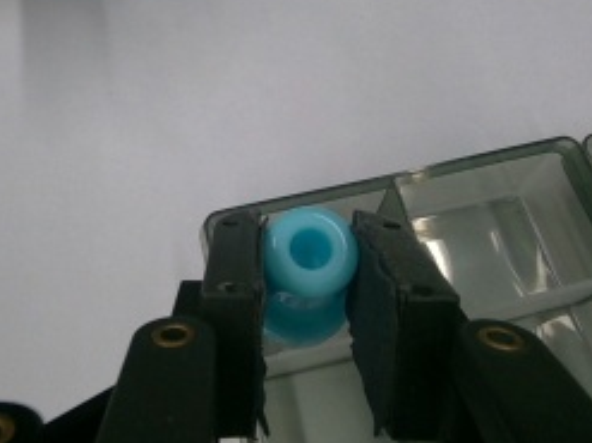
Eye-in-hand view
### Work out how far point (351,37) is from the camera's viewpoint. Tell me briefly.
From the lens, point (351,37) is about 0.251 m away.

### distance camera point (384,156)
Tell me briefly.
The distance from the camera to point (384,156) is 0.227 m.

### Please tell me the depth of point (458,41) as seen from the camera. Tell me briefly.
Point (458,41) appears at a camera distance of 0.252 m.

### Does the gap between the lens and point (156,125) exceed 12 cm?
Yes.

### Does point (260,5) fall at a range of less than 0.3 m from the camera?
Yes.

